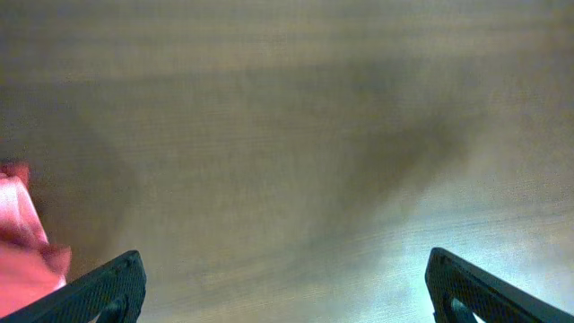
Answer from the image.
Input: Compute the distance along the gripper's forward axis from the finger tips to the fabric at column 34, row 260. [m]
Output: 0.098
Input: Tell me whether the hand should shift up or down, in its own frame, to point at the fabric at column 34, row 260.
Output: down
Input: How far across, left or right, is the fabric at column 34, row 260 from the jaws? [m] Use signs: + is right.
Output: -0.198
